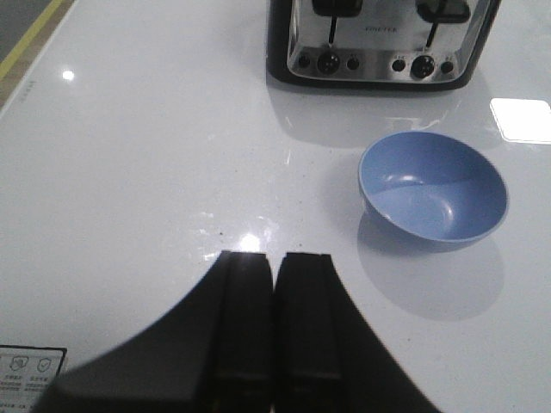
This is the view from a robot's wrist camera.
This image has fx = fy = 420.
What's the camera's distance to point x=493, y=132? 51.4cm.
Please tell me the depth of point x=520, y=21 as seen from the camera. 67.8cm.
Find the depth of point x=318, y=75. 52.2cm.
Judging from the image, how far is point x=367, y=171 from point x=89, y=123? 32.6cm.
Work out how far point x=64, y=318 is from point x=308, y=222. 23.1cm.
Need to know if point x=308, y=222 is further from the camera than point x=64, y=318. Yes.
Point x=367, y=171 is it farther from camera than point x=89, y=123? No.
